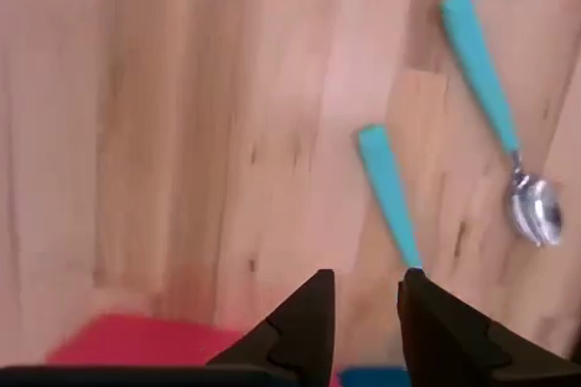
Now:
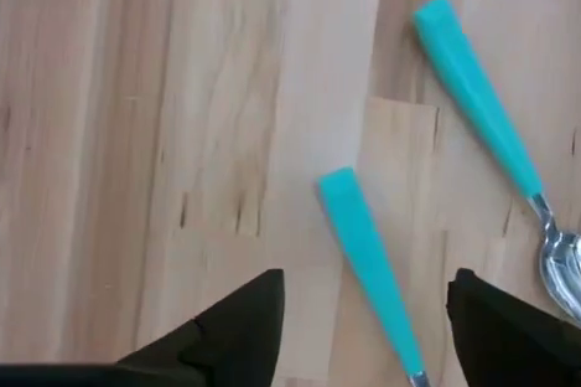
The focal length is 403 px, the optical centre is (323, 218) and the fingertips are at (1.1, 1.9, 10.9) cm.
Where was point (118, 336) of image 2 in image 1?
[206, 249]
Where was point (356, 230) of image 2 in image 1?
[384, 173]
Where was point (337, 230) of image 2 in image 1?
[370, 172]
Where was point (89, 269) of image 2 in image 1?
[184, 200]
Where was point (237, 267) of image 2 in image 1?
[293, 199]
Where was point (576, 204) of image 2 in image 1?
[541, 155]
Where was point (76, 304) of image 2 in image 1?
[175, 227]
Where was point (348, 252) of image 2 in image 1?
[375, 188]
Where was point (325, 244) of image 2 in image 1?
[357, 180]
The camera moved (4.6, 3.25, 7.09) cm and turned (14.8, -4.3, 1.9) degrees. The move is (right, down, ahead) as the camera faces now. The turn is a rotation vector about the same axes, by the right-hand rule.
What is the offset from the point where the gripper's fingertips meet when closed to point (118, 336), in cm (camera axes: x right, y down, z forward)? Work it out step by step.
Same point in image 1: (206, 249)
Lens distortion: small
Corrected for the turn = (206, 249) rotated by (-14.8, 4.3, -1.9) degrees = (236, 360)
Parallax in x = 236 − 118 = 118 px
Pixels from centre = 236 − 323 = -87 px
Depth = (focal length × move right − pixels from centre × move ahead) / parallax = (403 × 4.6 − (-87) × 7.09) / 118 = (1853.8 − (-616.83)) / 118 = 2470.63 / 118 = 20.9 cm
Right of the camera = (x − centre x) × depth / focal length = (118 − 323) × 20.9 / 403 = -10.6 cm
Down from the camera = (y − centre y) × depth / focal length = (336 − 218) × 20.9 / 403 = 6.1 cm
Offset = (right, down, depth) − fingertips = (-10.6, 6.1, 20.9) − (1.1, 1.9, 10.9) = (-11.7, 4.2, 10.0) cm
Between the fingers? no
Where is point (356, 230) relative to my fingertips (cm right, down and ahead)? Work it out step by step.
Same point in image 1: (384, 173)
Lens distortion: small
Corrected for the turn = (384, 173) rotated by (-14.8, 4.3, -1.9) degrees = (416, 275)
Parallax in x = 416 − 356 = 60 px
Pixels from centre = 416 − 323 = 93 px
Depth = (focal length × move right − pixels from centre × move ahead) / parallax = (403 × 4.6 − 93 × 7.09) / 60 = (1853.8 − 659.37) / 60 = 1194.43 / 60 = 19.9 cm
Right of the camera = (x − centre x) × depth / focal length = (356 − 323) × 19.9 / 403 = 1.6 cm
Down from the camera = (y − centre y) × depth / focal length = (230 − 218) × 19.9 / 403 = 0.6 cm
Offset = (right, down, depth) − fingertips = (1.6, 0.6, 19.9) − (1.1, 1.9, 10.9) = (0.5, -1.3, 9.0) cm
Between the fingers? no
